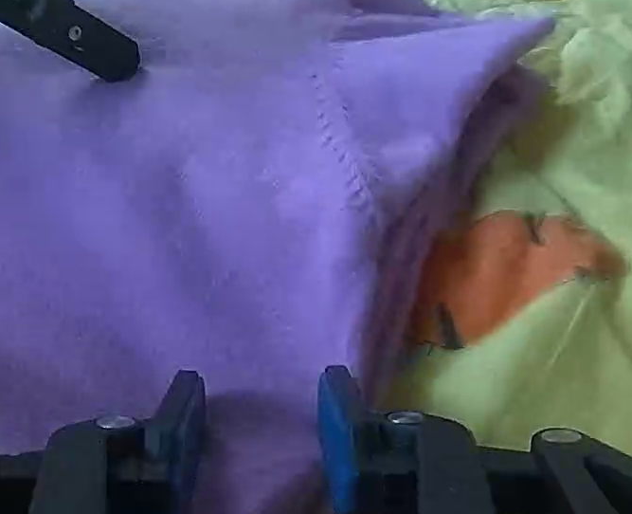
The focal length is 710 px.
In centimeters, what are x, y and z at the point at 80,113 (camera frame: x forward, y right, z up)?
(22.8, -8.0, 4.9)

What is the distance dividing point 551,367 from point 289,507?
0.10 m

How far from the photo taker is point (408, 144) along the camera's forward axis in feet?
0.73

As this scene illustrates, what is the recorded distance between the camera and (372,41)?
0.27m

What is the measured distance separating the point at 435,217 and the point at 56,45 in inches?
5.66

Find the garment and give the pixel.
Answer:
[102, 195]

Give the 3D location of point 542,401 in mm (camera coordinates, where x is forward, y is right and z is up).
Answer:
(180, 61, -39)

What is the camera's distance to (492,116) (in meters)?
0.26

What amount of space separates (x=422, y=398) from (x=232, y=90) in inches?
4.68

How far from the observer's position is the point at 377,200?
19.7 cm

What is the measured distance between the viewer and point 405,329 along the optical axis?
19.2cm

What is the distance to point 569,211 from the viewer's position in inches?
9.35

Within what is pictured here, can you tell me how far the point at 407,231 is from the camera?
0.666 ft

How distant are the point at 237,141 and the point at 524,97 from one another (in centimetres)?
14.2

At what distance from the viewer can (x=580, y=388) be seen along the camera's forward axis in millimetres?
184
